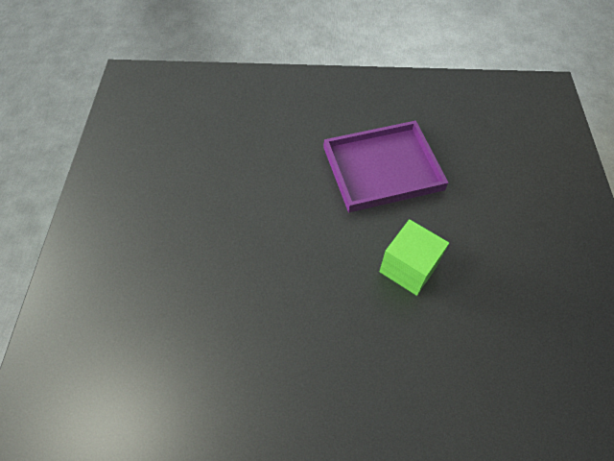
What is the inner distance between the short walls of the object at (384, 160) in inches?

3.8

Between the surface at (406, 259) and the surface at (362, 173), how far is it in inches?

5.0

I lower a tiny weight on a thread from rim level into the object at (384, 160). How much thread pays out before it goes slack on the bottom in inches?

0.4

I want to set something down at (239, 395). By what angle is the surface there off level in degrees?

0

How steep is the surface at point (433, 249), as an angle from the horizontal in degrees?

0

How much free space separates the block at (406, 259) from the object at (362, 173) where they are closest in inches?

1.8

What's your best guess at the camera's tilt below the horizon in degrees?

59

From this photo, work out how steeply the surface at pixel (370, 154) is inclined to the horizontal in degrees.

0

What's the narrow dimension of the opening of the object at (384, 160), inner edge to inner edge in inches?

3.1

